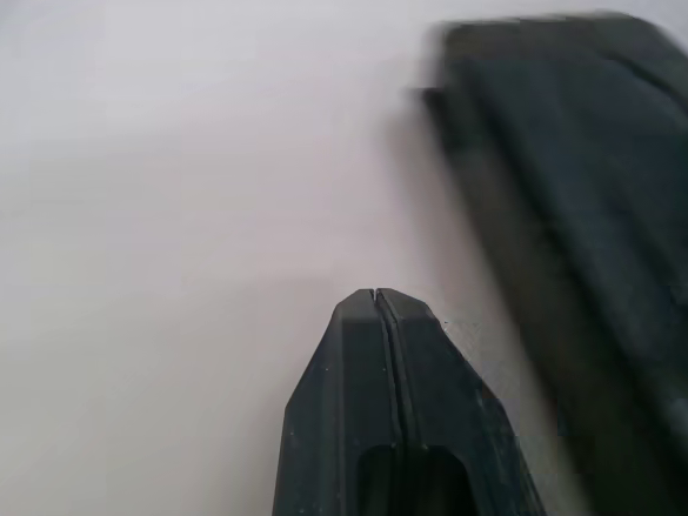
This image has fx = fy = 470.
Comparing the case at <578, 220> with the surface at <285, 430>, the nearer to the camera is the surface at <285, 430>.
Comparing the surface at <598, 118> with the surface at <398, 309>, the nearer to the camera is the surface at <398, 309>.
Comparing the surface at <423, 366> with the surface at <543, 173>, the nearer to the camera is the surface at <423, 366>.
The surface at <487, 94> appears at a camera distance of 4.6 in.
